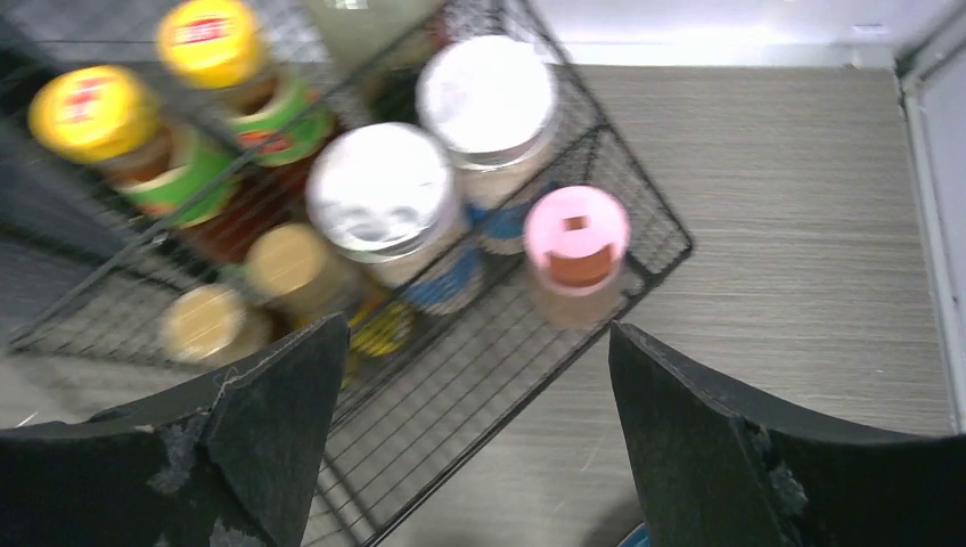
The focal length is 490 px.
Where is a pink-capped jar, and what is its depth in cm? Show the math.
Pixel: (578, 225)
Edge pixels: (527, 256), (623, 256)
Size in pixels = 623 - 527 = 96 px
Actual size ≈ 4.5 cm
Depth = focal length * actual size / size in pixels = 490 * 4.5 / 96 = 23.0 cm
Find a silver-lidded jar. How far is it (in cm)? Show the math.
Pixel: (488, 84)
Edge pixels: (453, 164), (556, 113)
Size in pixels = sqrt((556 - 453)^2 + (164 - 113)^2) = 115 px
Actual size ≈ 4.8 cm
Depth = focal length * actual size / size in pixels = 490 * 4.8 / 115 = 20.5 cm
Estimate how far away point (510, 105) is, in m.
0.204
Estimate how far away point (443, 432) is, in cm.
34.8
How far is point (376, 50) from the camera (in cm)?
21.5
